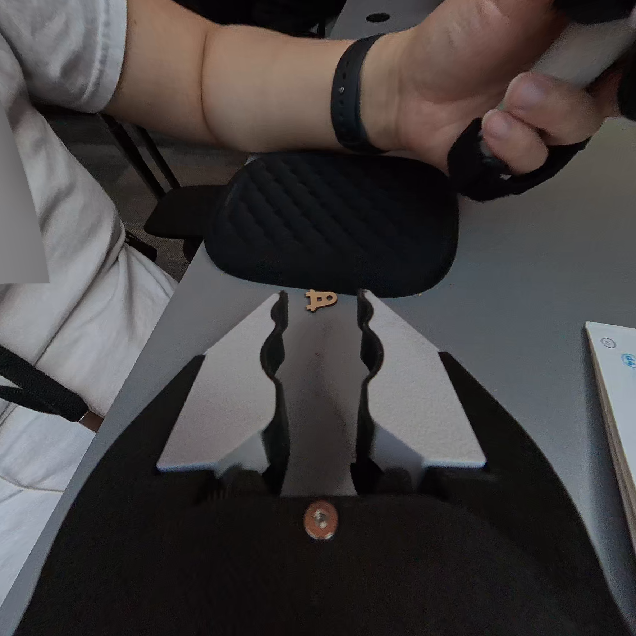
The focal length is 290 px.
how far is it the spot at pixel (603, 408) to the spot at pixel (369, 484)
(A) 7.2in (B) 3.3in (C) 4.9in
(C)
Which is further off, the spot at pixel (148, 592) or the spot at pixel (582, 190)?
(A) the spot at pixel (582, 190) (B) the spot at pixel (148, 592)
(A)
what's the real distance the spot at pixel (160, 257) to the spot at pixel (148, 592)
(A) 27.1in (B) 54.3in
(B)
the spot at pixel (160, 257) vs the spot at pixel (369, 484), which is further away
(A) the spot at pixel (369, 484) (B) the spot at pixel (160, 257)
(B)
Tell me how far into the scene the spot at pixel (603, 408) sits, measured from the camera.
(A) 5.6in (B) 2.8in (C) 1.4in
(A)
